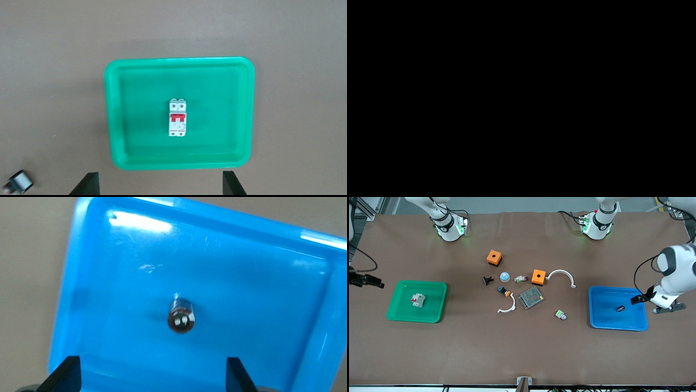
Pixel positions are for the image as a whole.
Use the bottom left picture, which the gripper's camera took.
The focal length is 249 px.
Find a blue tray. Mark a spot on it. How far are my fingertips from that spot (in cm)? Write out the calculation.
Where the fingertips would meet: at (153, 371), depth ≈ 16.4 cm
Blue tray: at (90, 205), depth ≈ 27.0 cm
Ahead = object depth - fingertip depth = 27.0 - 16.4 = 10.6 cm
Right of the fingertips ≈ -7.5 cm
Down from the fingertips ≈ -14.1 cm
Straight-line distance = √(ahead² + right² + down²) = √(10.6² + (-7.5)² + (-14.1)²) = 19.2 cm
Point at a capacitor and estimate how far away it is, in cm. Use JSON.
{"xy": [181, 316], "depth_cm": 27.1}
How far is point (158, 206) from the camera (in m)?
0.270
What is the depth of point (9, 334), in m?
0.328
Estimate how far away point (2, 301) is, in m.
0.321
